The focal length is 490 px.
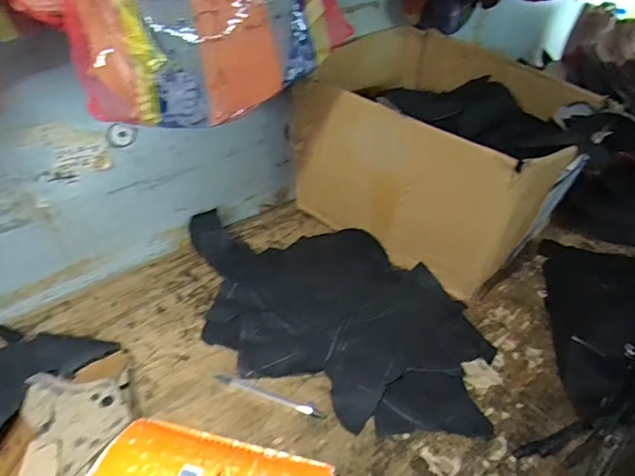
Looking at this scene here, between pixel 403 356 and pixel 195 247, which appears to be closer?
pixel 403 356

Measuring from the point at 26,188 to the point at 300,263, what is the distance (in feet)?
1.13

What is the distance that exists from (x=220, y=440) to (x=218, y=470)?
0.146 feet

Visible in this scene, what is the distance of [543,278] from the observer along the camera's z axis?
28.47 inches

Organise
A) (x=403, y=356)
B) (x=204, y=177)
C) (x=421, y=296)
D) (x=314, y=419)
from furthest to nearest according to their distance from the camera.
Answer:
(x=204, y=177)
(x=421, y=296)
(x=403, y=356)
(x=314, y=419)

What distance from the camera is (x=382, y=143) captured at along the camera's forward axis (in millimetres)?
646

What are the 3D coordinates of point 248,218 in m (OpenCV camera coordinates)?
(-0.113, -0.033, 0.850)

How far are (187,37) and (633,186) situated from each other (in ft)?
2.36

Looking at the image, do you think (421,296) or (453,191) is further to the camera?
(421,296)

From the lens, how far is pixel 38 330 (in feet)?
2.08

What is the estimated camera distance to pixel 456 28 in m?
0.85

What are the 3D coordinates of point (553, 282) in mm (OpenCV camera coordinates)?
(353, 67, 697)

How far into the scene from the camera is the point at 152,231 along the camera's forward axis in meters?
0.74

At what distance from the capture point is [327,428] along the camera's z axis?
526 millimetres

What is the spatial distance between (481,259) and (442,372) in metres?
0.16

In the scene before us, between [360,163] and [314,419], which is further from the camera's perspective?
[360,163]

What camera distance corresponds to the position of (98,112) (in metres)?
0.45

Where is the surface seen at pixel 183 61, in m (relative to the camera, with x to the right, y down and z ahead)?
(-0.119, -0.159, 0.465)

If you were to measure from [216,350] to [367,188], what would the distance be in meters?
0.30

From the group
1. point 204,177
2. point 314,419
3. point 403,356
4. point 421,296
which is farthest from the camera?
point 204,177

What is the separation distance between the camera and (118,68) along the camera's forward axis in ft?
1.47

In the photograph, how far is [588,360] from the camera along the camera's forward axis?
0.55 metres

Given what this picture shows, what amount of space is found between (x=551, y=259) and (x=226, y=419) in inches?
20.92
